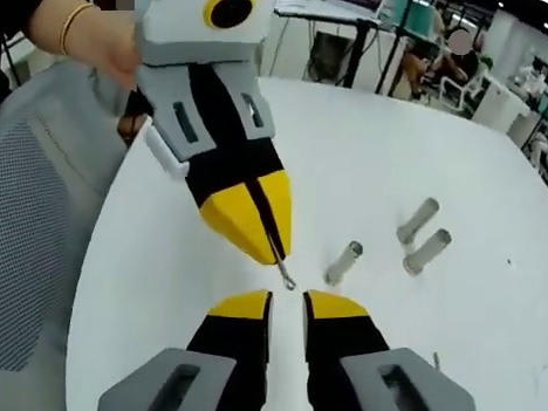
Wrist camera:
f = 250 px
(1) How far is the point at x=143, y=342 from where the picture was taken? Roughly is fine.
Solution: 7 in
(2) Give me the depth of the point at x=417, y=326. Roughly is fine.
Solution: 8 in
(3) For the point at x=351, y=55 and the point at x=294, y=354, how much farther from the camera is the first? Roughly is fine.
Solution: 20 in
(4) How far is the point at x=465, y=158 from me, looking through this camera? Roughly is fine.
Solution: 17 in
